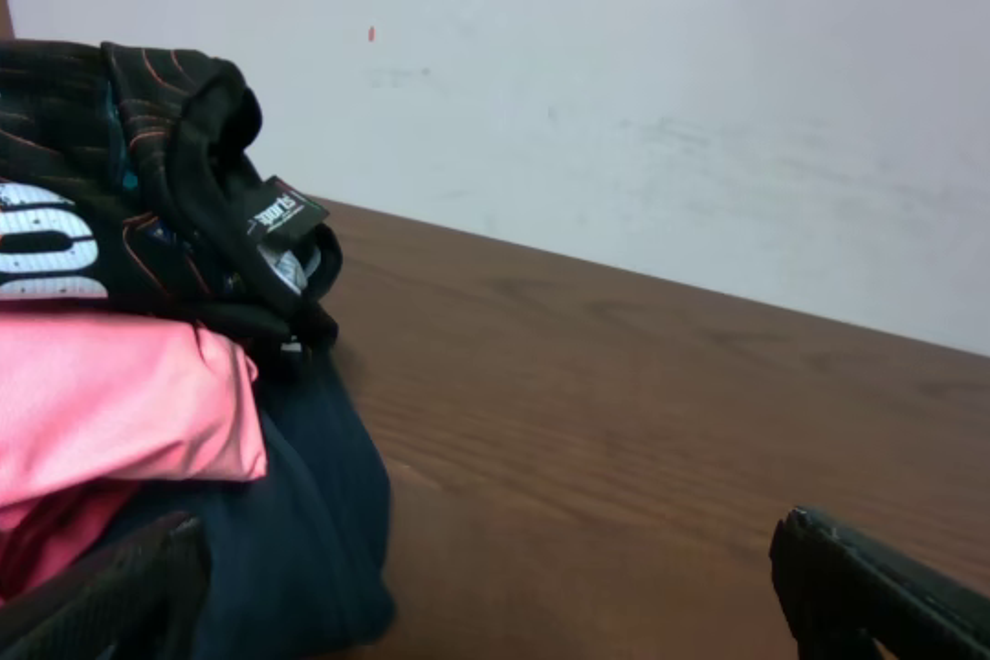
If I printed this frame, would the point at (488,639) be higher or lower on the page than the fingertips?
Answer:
lower
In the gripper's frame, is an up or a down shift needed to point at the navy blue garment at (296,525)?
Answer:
down
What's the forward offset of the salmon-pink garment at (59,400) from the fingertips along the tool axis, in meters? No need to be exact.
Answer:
0.07 m
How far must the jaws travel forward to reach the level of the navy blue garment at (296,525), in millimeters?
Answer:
99 mm
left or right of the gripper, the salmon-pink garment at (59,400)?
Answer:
left
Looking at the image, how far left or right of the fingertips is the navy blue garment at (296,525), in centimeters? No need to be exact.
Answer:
left 7 cm
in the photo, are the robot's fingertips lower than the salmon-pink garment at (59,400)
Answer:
yes
